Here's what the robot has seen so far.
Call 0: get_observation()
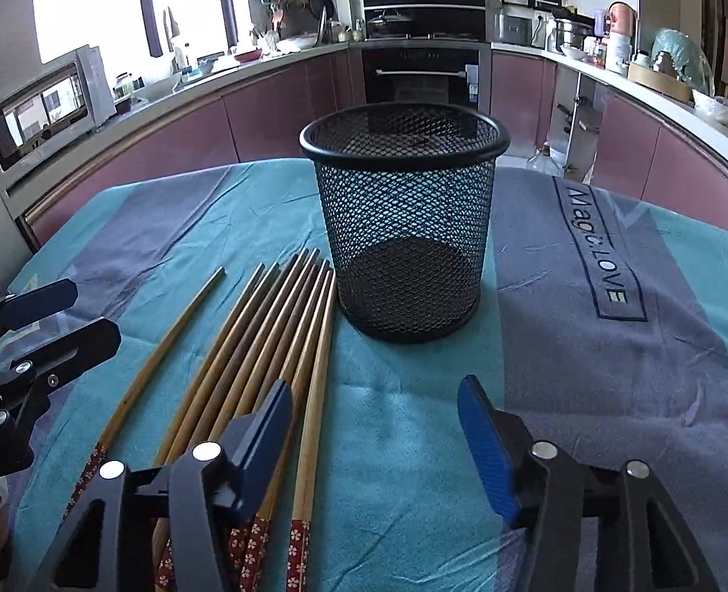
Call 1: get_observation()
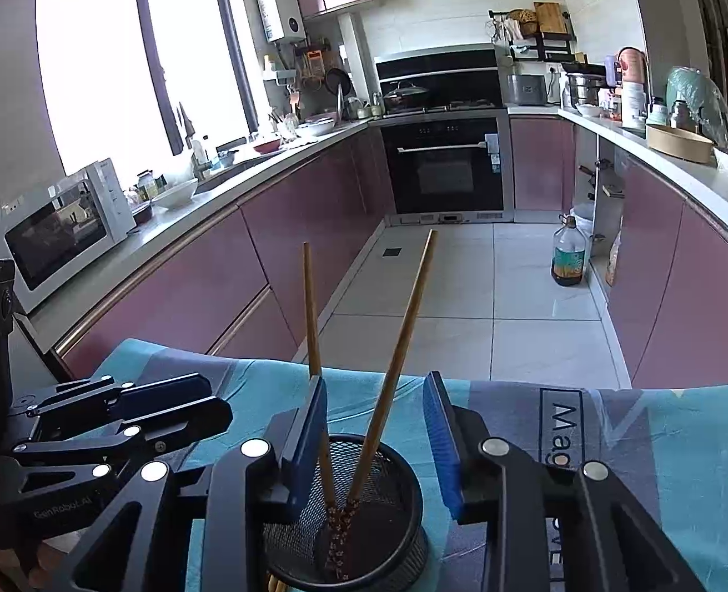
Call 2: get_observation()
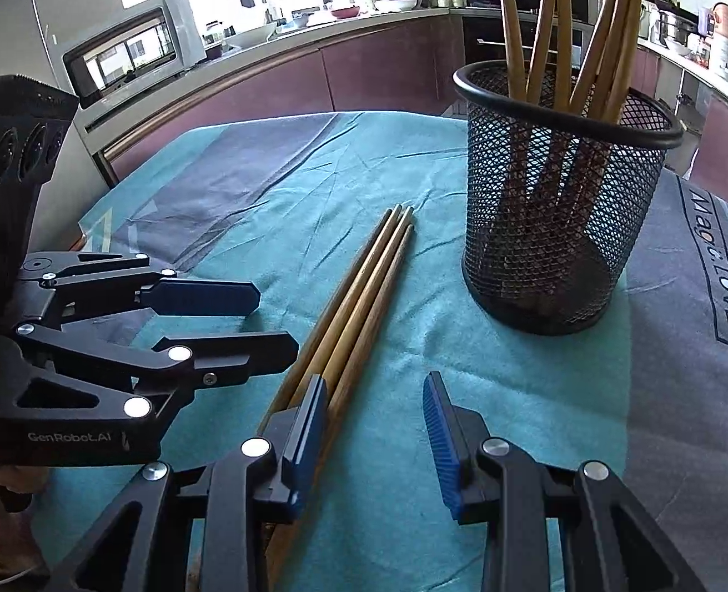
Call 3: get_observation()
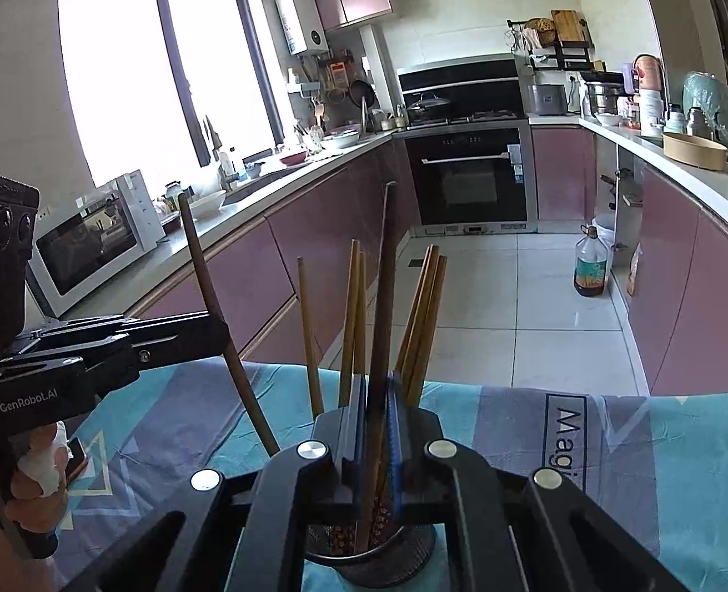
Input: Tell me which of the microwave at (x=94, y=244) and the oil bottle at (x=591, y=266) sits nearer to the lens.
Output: the microwave
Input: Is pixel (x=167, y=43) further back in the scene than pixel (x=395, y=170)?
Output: no
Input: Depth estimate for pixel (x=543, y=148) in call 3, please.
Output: 1742 mm
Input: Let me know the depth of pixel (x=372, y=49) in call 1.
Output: 2150 mm
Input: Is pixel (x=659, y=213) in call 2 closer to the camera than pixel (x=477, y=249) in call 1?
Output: yes
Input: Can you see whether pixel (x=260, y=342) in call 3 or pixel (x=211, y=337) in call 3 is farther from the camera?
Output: pixel (x=260, y=342) in call 3
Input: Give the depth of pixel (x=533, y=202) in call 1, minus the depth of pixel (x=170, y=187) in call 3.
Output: 704 mm
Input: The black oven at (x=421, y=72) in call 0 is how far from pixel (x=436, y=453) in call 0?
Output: 2244 mm
